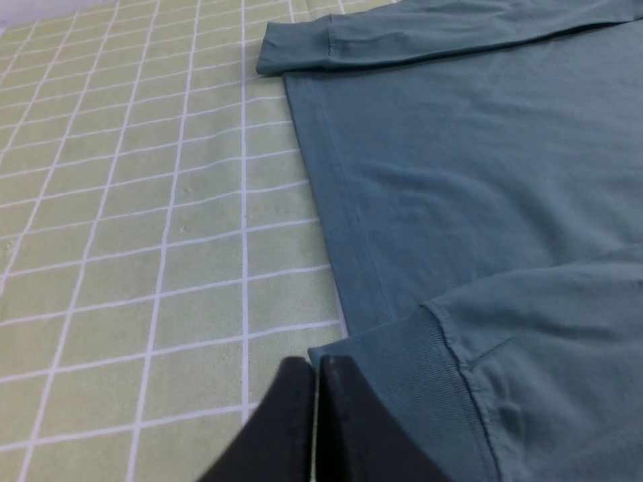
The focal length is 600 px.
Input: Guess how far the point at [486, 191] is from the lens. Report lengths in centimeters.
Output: 33.9 cm
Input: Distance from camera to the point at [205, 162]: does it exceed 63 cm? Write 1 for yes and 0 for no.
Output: 0
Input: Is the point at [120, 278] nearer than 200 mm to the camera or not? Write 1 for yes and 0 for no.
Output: 0
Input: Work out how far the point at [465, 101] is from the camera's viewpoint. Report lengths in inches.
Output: 16.1 in
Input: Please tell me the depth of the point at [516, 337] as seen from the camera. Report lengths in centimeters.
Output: 26.3 cm
